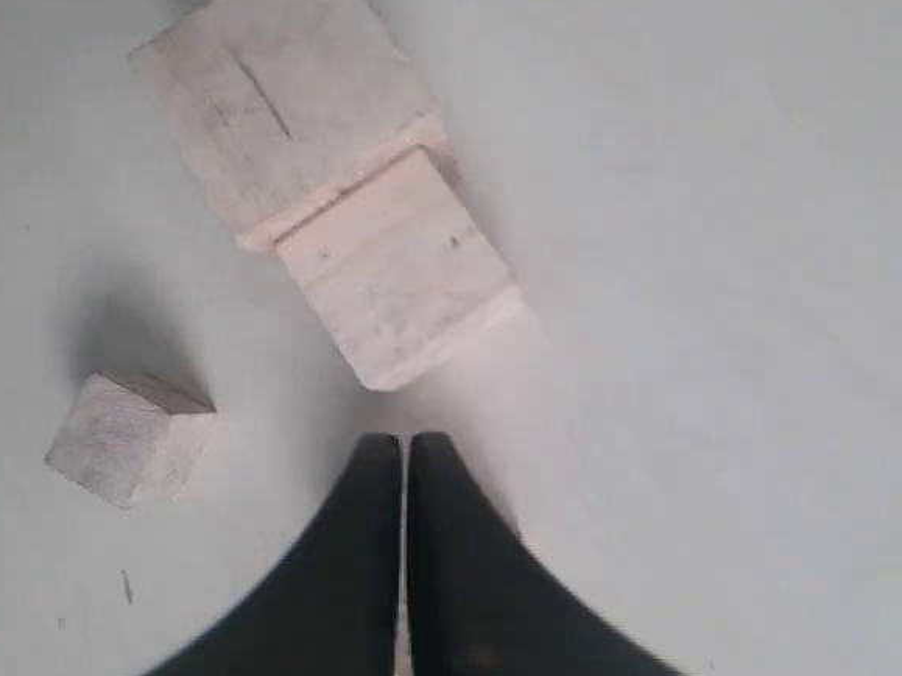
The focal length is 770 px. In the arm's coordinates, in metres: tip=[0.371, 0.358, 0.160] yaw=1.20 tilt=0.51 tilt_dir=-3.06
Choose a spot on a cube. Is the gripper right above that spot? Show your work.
Cube: at (131, 438)
Going straight down, the gripper lands at: (502, 408)
Gap right in the image ~ -0.132 m
Gap up in the image ~ -0.012 m
Image right, in the arm's axes = (cos(yaw), sin(yaw)) = (cos(1.20), sin(1.20)) = (0.362, 0.932)
Image up, in the arm's axes = (-sin(yaw), cos(yaw)) = (-0.932, 0.362)
Move = gap right * image right + gap up * image up = -0.132 * (0.362, 0.932) + (-0.012) * (-0.932, 0.362) = (-0.037, -0.127) m
Goal = tip + move = (0.371, 0.358) + (-0.037, -0.127) = (0.334, 0.231) m
Length of the move = sqrt((-0.037)**2 + (-0.127)**2) = 0.132 m
Lined up (within 0.02 m)? 0.132 >= 0.02, so no
